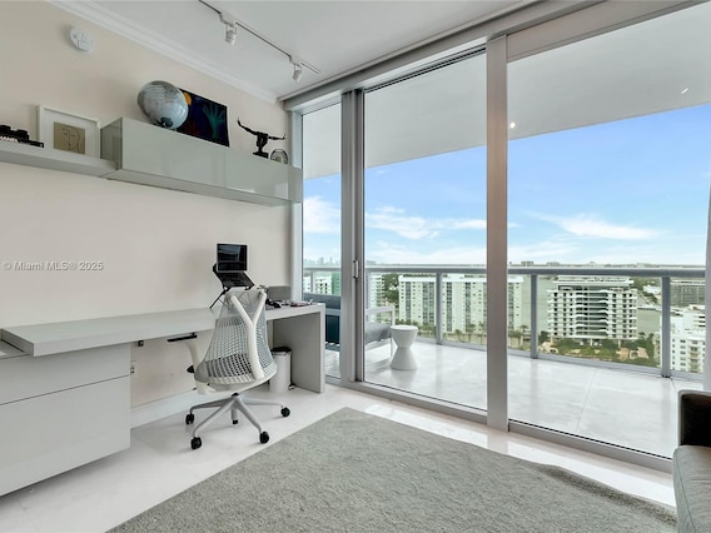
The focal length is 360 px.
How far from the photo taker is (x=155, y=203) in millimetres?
2549

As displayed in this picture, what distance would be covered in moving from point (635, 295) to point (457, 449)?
5.54 feet

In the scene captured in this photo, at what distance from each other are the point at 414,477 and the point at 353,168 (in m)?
2.41

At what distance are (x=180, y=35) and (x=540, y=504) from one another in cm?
353

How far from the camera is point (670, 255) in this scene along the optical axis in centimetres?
225

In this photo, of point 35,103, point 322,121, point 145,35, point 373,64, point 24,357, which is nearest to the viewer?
point 24,357

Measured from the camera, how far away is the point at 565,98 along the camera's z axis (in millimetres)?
2564

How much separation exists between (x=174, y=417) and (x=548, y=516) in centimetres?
240

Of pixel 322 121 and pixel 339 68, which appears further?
pixel 322 121

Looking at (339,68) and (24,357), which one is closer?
(24,357)

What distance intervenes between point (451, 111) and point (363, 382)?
2458mm

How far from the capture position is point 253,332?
2148 mm

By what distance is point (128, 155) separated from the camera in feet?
6.81

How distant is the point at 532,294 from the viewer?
2.65m

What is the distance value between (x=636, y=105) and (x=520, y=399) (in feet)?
6.95

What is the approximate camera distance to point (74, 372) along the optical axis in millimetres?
1768

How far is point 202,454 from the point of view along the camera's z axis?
6.75 feet

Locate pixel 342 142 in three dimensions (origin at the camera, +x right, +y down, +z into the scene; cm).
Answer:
(-13, -114, 325)

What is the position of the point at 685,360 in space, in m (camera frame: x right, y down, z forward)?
(1.99, 0.57, 2.24)

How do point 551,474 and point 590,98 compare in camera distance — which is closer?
point 551,474

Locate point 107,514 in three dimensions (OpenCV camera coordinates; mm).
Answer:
(-1114, 1111, 1556)

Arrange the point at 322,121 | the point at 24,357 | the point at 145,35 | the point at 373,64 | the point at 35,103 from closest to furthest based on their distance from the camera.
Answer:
the point at 24,357 < the point at 35,103 < the point at 145,35 < the point at 373,64 < the point at 322,121

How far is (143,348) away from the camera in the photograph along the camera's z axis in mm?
2515
